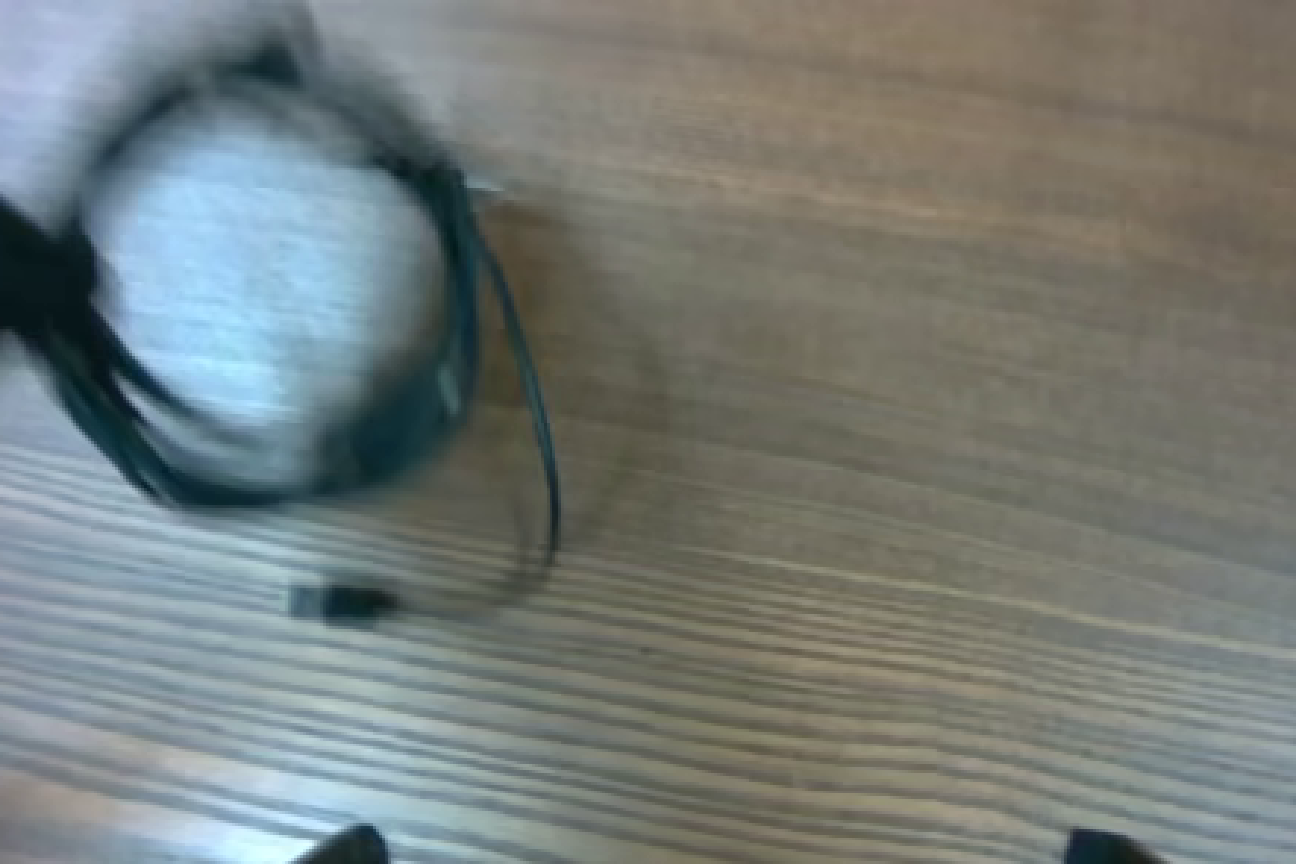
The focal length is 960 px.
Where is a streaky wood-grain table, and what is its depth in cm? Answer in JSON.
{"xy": [1132, 445], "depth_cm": 32.2}
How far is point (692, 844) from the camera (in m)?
0.329
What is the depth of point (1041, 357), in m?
0.324
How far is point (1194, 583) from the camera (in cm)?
31.9
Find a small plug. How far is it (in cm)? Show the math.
Position in the image: (339, 606)
Edge pixels: (286, 603), (398, 603)
Size in pixels = 398 − 286 = 112 px
True size ≈ 4.1 cm
Depth = focal length × true size ÷ size in pixels = 960 × 4.1 ÷ 112 = 35.1 cm
